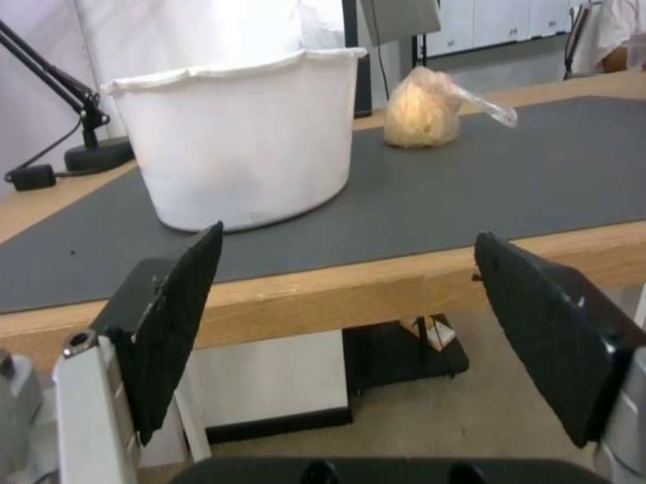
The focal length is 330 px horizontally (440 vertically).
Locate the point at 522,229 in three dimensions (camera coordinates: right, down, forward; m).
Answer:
(0.125, -0.006, 0.207)

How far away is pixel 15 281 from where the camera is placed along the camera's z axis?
0.230 meters

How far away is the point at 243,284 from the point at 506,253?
0.140 meters

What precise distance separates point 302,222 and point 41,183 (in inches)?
18.68

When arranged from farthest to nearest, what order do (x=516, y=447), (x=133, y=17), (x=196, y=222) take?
1. (x=516, y=447)
2. (x=133, y=17)
3. (x=196, y=222)

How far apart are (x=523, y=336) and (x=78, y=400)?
112mm

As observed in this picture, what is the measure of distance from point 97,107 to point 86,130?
4.0 centimetres

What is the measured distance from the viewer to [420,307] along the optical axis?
7.46 inches

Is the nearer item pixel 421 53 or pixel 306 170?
pixel 306 170

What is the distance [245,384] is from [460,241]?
0.985m

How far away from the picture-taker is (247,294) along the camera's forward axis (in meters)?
0.186

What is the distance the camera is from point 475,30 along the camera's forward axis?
2831 millimetres

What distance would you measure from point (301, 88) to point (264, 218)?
0.076 m

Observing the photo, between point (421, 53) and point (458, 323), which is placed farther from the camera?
point (421, 53)

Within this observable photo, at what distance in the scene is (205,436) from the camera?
1.057 m

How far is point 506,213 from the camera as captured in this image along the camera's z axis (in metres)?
0.229

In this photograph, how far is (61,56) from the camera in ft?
2.395

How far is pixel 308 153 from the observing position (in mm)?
246

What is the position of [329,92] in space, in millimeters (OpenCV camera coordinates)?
(4, -82, 242)

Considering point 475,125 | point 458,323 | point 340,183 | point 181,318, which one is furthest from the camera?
point 458,323

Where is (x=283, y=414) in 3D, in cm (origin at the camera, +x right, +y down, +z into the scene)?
(-13.4, 43.2, 110.0)

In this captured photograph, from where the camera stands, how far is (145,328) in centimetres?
8.1

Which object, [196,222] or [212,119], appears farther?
[196,222]
